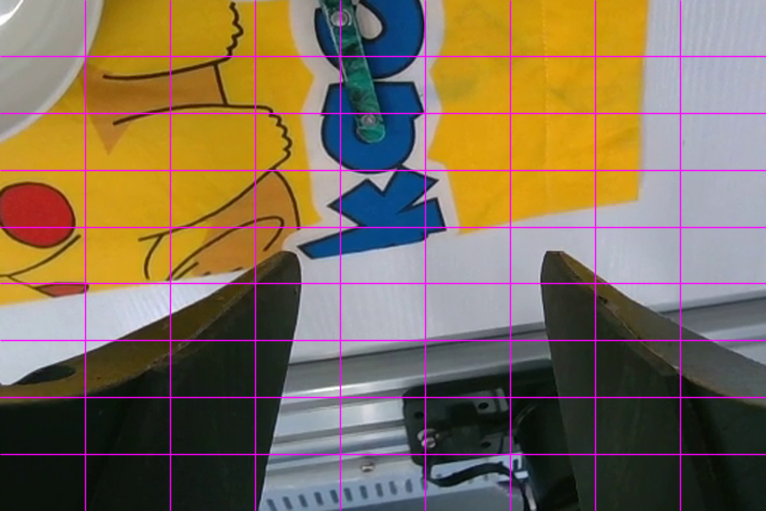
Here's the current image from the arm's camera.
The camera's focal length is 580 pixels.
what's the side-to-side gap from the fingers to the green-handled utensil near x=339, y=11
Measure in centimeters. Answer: Left by 3.2 cm.
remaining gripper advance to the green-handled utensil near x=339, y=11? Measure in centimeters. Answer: 11.4 cm.
